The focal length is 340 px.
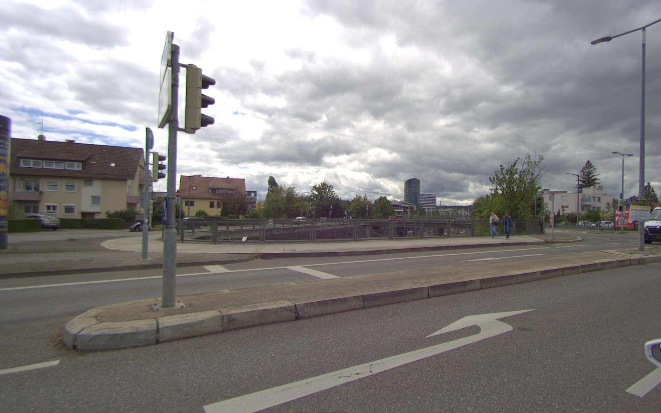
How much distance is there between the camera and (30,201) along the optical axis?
42.1 meters

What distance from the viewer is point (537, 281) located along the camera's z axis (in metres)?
7.22

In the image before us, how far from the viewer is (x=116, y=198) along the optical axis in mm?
44581

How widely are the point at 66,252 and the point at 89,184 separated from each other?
38.6 metres

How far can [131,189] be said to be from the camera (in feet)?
155

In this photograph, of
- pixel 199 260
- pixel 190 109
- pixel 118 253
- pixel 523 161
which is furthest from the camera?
pixel 523 161

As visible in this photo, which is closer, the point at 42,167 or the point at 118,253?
the point at 118,253

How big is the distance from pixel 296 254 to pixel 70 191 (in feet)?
145

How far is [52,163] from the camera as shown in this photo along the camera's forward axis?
140 feet

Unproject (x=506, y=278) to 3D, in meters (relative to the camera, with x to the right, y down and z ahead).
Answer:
(3.61, 1.38, 7.06)

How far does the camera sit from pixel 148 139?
1054 cm

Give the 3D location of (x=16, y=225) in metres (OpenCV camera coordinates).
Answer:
(-27.89, 1.36, 29.80)

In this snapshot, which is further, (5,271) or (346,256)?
(346,256)

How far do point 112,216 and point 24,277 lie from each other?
116 ft

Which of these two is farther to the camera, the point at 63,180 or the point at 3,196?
the point at 63,180

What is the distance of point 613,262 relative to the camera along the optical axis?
32.1 ft

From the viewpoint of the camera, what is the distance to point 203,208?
73.8 metres

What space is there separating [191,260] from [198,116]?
6581 millimetres

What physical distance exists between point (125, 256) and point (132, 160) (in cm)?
4336

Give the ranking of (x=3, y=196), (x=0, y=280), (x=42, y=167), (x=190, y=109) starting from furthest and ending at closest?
1. (x=42, y=167)
2. (x=3, y=196)
3. (x=0, y=280)
4. (x=190, y=109)

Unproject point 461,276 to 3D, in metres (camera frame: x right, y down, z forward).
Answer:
(2.50, 1.26, 6.60)

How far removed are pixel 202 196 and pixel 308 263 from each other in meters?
69.3

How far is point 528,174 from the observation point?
26.8 metres
